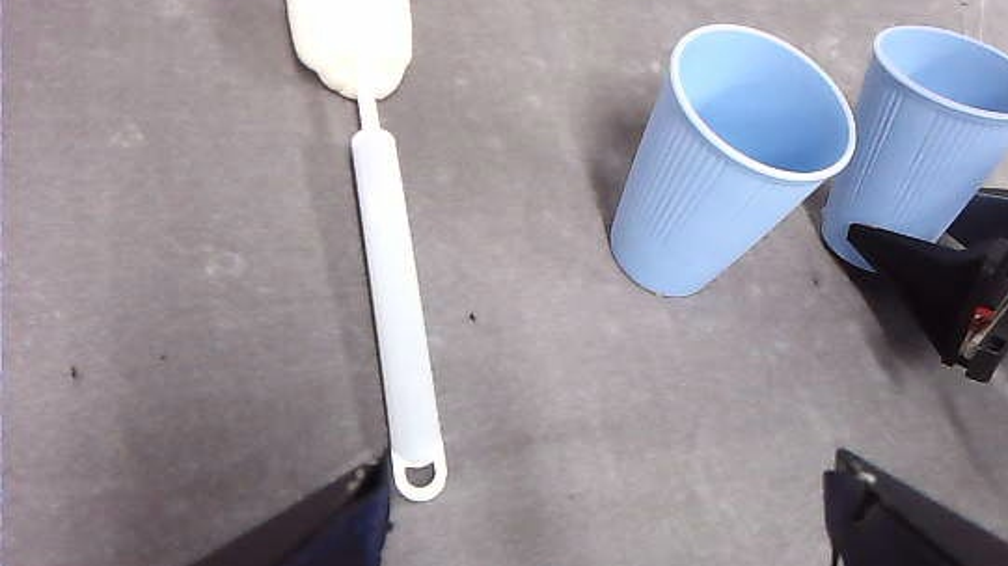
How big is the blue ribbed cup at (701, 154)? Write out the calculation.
Physical size ~ 11.7 cm
Opposite edges: (611, 233), (811, 60)
Size in the image = sqrt((811 - 611)**2 + (233 - 60)**2) = 264 px
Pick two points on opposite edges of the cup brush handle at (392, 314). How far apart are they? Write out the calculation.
Physical size ~ 1.8 cm
Opposite edges: (375, 317), (421, 310)
Size in the image = sqrt((421 - 375)**2 + (317 - 310)**2) = 47 px
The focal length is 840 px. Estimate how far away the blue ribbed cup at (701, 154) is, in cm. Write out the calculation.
Distance = focal length * physical size / size in the image = 840 * 11.7 / 264 = 37.2 cm
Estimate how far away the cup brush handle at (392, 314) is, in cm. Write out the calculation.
Distance = focal length * physical size / size in the image = 840 * 1.8 / 47 = 32.2 cm
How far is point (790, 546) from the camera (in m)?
0.357
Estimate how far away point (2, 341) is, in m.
0.293
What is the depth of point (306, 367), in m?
0.326
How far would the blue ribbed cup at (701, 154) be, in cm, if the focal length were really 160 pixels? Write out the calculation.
Distance = focal length * physical size / size in the image = 160 * 11.7 / 264 = 7.1 cm
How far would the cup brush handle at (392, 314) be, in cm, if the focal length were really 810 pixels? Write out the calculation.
Distance = focal length * physical size / size in the image = 810 * 1.8 / 47 = 31.0 cm
